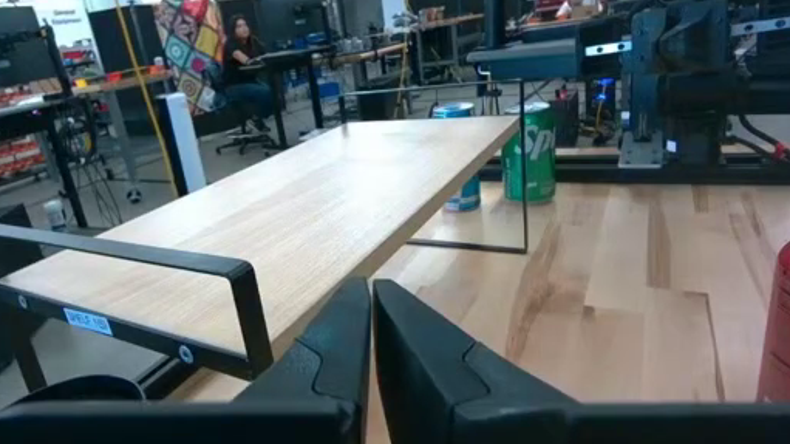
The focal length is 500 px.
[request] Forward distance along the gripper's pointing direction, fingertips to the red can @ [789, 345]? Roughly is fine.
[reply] About 4 inches along the axis.
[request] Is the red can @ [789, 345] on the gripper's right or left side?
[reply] Right, no doubt.
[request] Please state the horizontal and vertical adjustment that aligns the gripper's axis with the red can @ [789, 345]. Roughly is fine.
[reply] You'd move 9 inches right and 4 inches down.
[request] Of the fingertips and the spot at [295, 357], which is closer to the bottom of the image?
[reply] The spot at [295, 357] is nearer the bottom of the image than the fingertips.
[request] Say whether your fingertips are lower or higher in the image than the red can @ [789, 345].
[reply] In the image, the fingertips appear higher than the red can @ [789, 345].
